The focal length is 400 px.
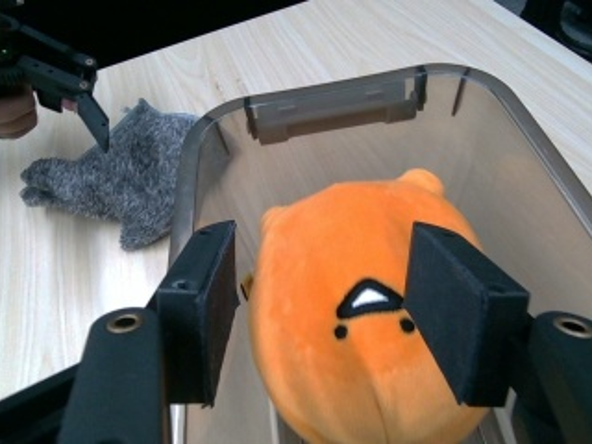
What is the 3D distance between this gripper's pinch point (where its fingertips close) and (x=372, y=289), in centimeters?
5.8

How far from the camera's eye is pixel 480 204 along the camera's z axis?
22.2cm

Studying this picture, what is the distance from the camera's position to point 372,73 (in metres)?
0.427

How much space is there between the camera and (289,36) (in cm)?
48.7

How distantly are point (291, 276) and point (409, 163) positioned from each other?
11.8 centimetres

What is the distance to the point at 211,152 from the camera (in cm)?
20.9

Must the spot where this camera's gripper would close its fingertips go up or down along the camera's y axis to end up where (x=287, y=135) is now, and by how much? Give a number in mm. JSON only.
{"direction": "up", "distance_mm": 56}

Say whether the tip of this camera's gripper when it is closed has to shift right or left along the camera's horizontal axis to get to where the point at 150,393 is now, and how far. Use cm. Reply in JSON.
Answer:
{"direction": "left", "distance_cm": 2.3}

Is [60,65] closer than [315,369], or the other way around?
[315,369]

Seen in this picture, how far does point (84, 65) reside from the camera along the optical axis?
11.81 inches

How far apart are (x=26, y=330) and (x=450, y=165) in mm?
322

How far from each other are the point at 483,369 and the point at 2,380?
32.5 centimetres

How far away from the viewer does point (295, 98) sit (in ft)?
0.712

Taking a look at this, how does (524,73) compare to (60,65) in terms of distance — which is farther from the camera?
(524,73)

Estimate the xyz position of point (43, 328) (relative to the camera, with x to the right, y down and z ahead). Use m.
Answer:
(-0.190, 0.080, 0.295)

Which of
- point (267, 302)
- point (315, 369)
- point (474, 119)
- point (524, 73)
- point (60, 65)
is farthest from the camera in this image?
point (524, 73)

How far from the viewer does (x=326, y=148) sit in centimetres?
24.0

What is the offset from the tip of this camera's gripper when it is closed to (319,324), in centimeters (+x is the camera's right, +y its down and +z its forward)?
(0.4, 3.5, 5.1)

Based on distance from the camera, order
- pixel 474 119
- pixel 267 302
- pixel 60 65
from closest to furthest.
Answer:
pixel 267 302, pixel 474 119, pixel 60 65

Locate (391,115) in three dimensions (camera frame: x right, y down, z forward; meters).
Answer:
(0.053, -0.060, 0.228)

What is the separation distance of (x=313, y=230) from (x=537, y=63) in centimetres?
35.6

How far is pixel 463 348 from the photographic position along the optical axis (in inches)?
3.05

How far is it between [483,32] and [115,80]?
426 mm

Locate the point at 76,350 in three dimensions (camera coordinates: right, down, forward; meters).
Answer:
(-0.158, 0.092, 0.282)

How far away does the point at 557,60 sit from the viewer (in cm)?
40.4

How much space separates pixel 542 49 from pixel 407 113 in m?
0.292

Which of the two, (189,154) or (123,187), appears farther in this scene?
(123,187)
